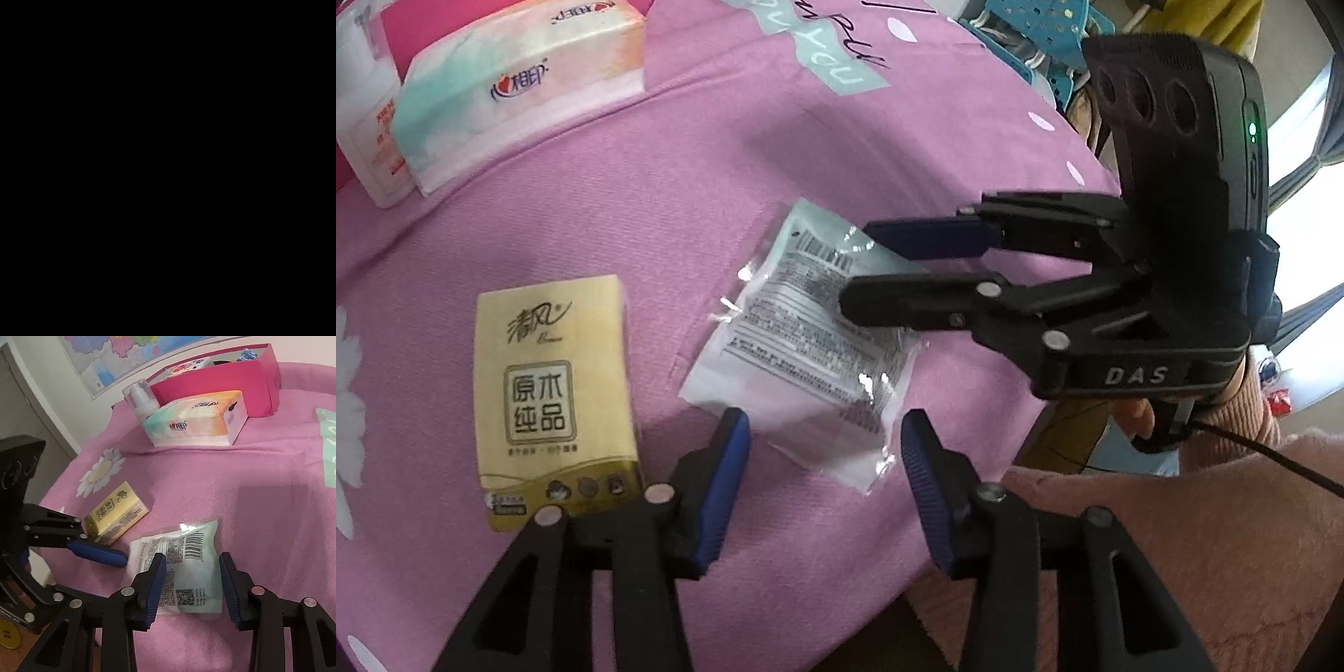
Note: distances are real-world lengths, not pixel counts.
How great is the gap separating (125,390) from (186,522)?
0.24 m

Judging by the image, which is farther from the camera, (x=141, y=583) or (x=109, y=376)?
(x=109, y=376)

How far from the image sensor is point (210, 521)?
15.0 cm

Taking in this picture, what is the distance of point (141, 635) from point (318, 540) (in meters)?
0.15

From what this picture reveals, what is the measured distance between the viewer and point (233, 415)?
189 mm

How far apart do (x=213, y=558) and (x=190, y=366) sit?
0.29 meters

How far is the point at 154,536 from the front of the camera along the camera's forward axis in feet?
0.55

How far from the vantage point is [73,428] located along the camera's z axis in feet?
3.85

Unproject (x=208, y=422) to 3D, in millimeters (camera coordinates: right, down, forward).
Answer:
(43, -92, 183)

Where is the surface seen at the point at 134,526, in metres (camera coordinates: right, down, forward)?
(-0.037, 0.024, 0.193)

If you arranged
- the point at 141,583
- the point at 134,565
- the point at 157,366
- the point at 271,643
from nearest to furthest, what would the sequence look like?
1. the point at 271,643
2. the point at 141,583
3. the point at 134,565
4. the point at 157,366

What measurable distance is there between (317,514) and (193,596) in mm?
113

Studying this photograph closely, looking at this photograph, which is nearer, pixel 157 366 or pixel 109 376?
pixel 157 366

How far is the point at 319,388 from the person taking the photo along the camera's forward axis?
19.6 centimetres

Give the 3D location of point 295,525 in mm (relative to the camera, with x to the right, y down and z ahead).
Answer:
(94, 16, 108)

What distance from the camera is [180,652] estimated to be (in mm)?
94

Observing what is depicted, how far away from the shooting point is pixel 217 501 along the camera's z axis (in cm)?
16.0

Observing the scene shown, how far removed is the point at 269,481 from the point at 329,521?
0.07 meters

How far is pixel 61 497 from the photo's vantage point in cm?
37.1

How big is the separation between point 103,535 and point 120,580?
1.88 inches

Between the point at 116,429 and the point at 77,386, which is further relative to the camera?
the point at 77,386

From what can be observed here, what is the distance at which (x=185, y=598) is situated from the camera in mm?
113

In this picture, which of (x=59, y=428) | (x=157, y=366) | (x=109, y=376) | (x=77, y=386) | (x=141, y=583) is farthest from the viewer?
(x=59, y=428)
